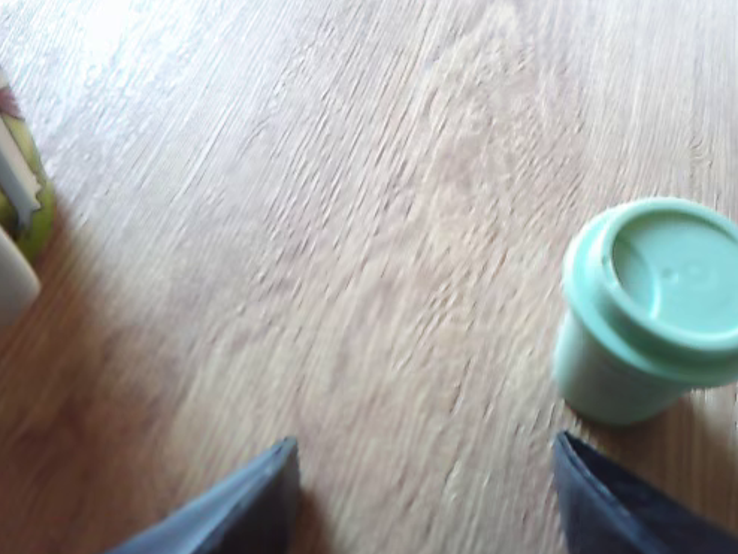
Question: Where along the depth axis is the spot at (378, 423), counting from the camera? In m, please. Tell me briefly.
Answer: The camera is 0.141 meters from the spot at (378, 423).

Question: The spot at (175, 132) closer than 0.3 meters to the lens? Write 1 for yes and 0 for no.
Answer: 1

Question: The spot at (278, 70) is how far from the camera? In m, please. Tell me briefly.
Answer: Somewhere near 0.198 meters.

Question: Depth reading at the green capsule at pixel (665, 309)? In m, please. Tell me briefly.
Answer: Roughly 0.109 meters from the viewpoint.

